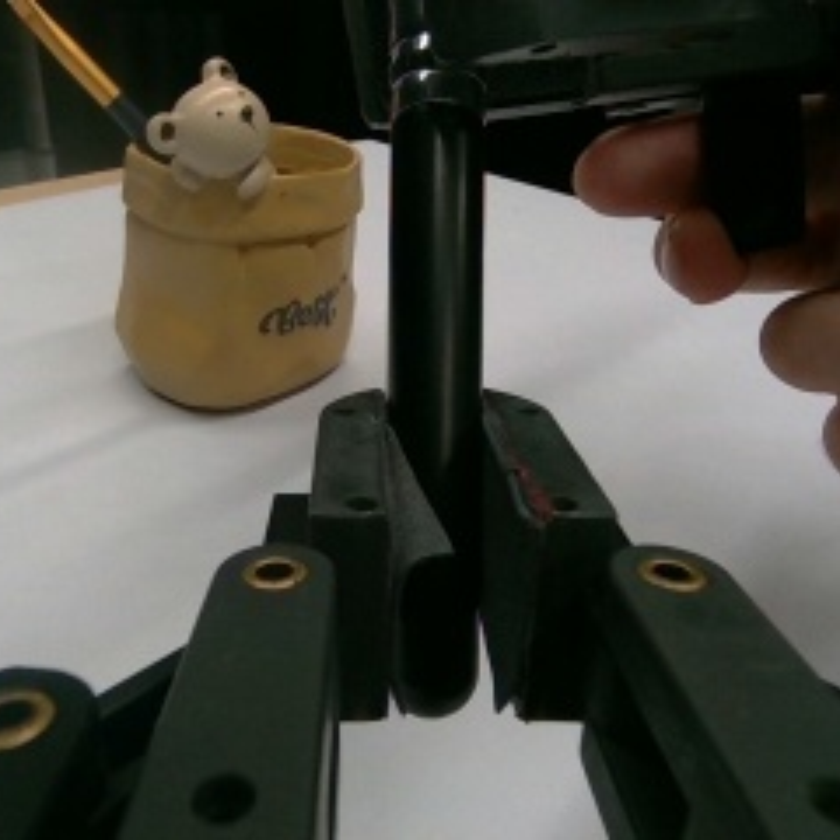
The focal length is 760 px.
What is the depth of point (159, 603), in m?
0.182
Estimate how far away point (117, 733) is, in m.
0.064
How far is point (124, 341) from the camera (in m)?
0.256
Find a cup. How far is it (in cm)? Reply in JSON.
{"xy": [236, 299], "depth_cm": 23.2}
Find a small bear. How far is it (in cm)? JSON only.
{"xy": [211, 120], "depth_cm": 19.9}
